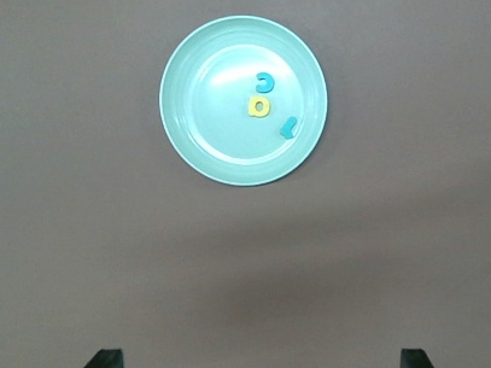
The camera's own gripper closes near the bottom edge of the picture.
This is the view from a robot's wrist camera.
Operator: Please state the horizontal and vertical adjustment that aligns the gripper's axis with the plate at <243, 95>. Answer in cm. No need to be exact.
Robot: 5 left / 13 up
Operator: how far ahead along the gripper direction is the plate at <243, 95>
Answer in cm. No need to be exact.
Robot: 41
